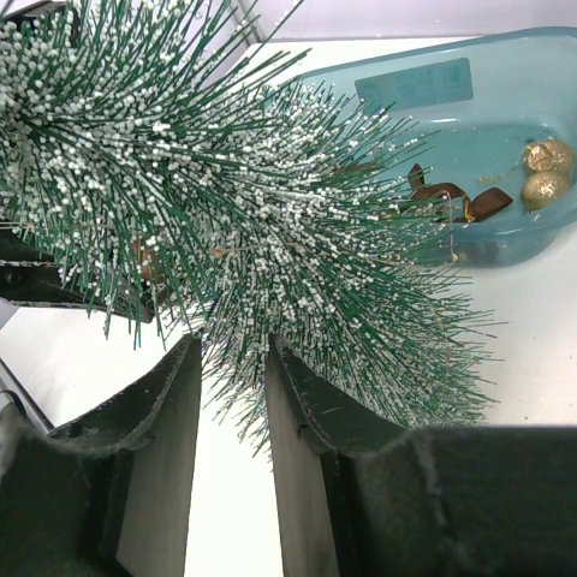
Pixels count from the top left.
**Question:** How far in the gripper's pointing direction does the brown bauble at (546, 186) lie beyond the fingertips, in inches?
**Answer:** approximately 9.5 inches

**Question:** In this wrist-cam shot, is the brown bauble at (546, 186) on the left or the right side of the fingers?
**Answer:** right

